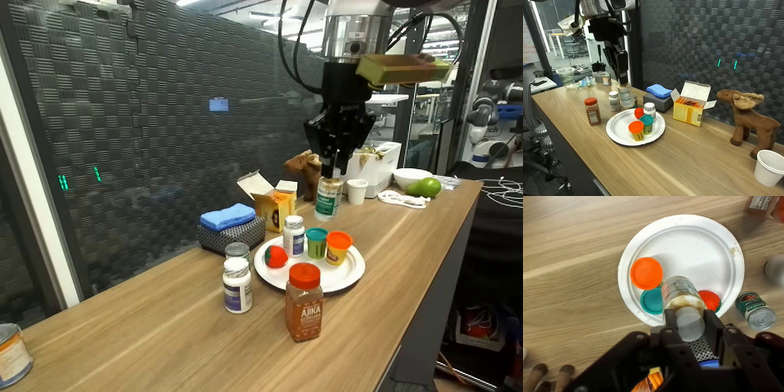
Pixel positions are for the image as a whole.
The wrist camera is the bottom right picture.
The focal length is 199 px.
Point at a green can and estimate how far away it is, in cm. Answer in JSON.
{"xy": [756, 311], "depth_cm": 32.7}
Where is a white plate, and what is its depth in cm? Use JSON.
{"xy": [695, 250], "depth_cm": 34.5}
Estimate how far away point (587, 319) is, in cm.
41.7
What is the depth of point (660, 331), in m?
0.129
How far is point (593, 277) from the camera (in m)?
0.374
